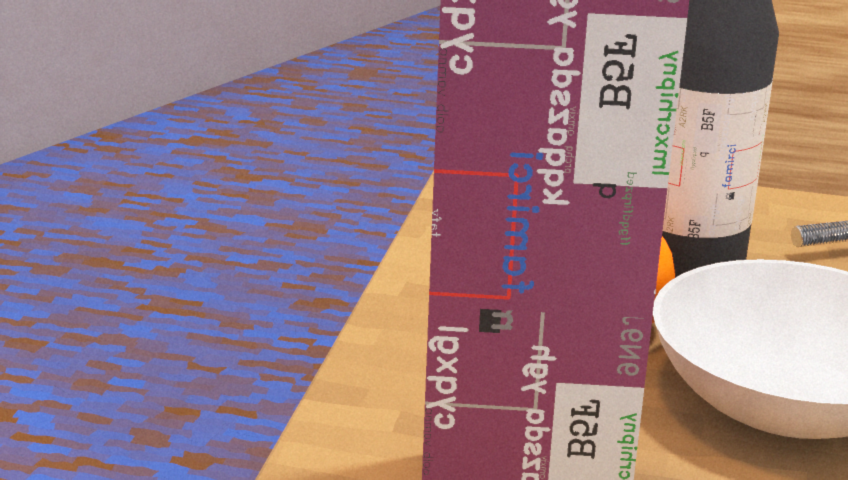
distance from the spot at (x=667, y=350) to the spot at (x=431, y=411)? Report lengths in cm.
approx 15.4 cm
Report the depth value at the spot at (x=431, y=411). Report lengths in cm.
Roughly 50.3 cm.
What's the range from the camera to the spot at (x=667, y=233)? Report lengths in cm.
71.1 cm.
